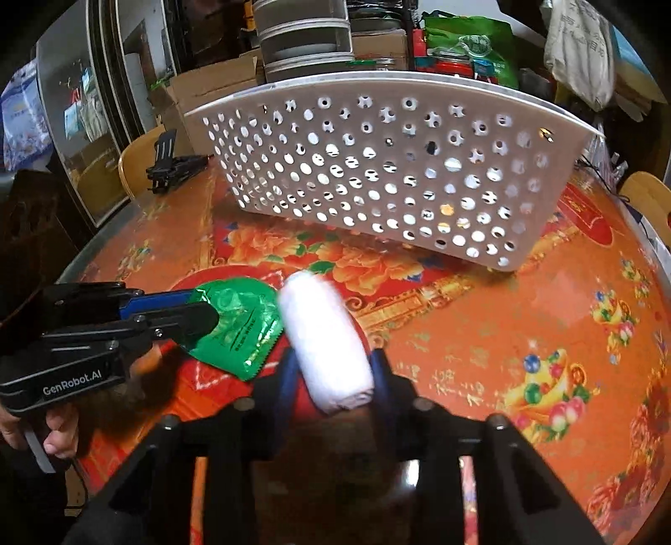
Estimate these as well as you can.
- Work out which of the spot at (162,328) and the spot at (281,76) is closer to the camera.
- The spot at (162,328)
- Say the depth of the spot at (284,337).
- 15.5 centimetres
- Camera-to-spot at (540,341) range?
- 12.5 centimetres
